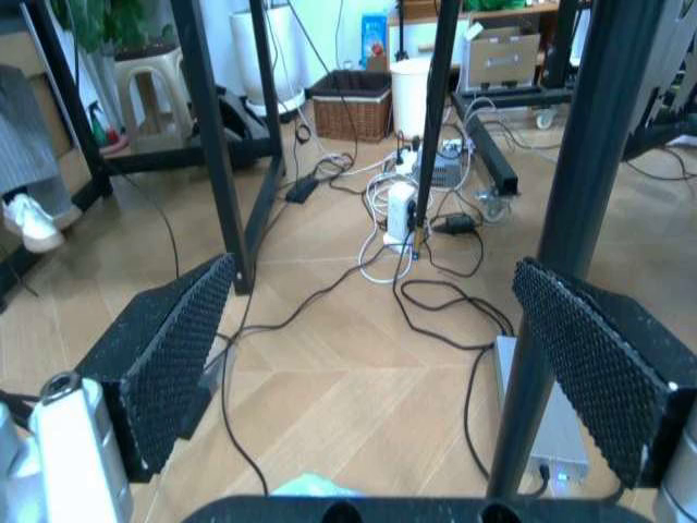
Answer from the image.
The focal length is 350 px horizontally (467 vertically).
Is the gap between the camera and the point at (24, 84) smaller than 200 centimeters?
yes

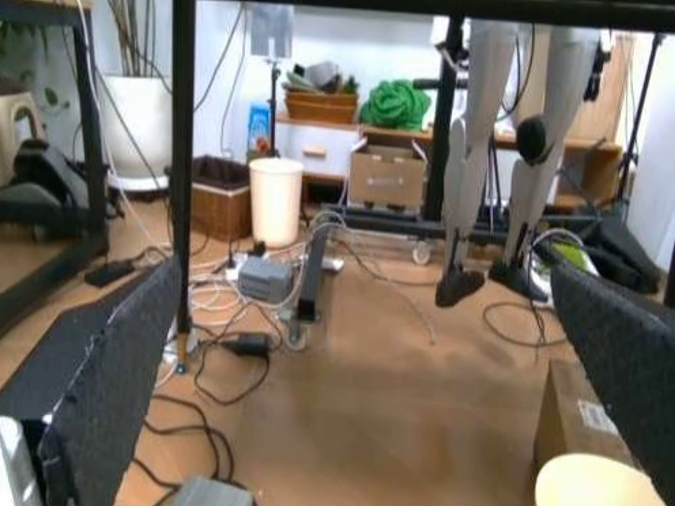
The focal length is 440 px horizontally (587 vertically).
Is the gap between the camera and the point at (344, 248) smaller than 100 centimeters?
no

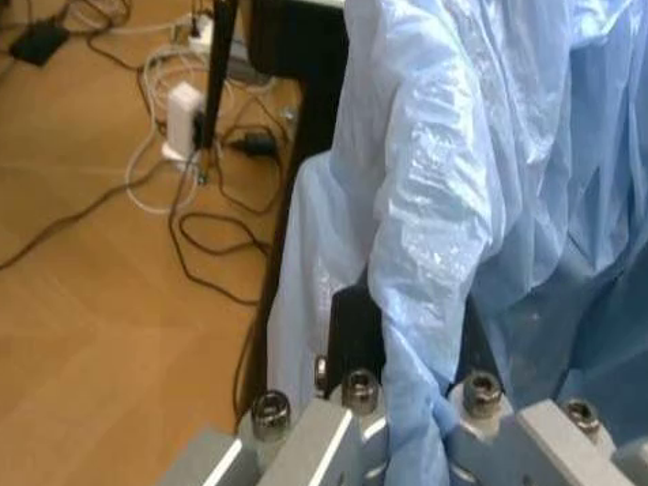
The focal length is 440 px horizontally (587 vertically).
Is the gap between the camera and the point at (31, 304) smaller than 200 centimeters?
yes

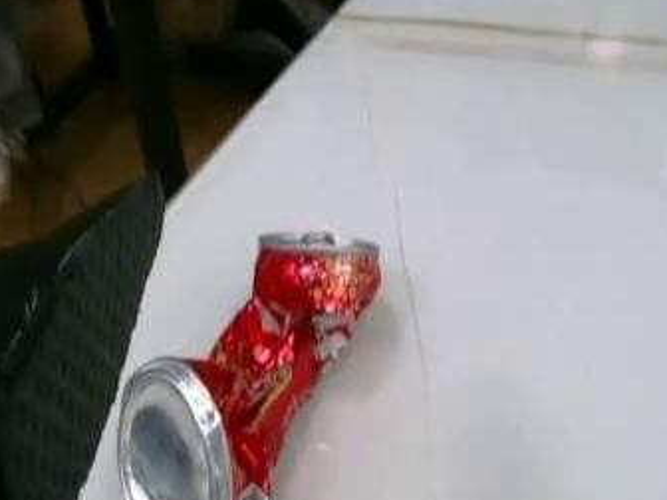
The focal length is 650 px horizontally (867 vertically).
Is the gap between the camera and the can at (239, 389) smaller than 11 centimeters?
no

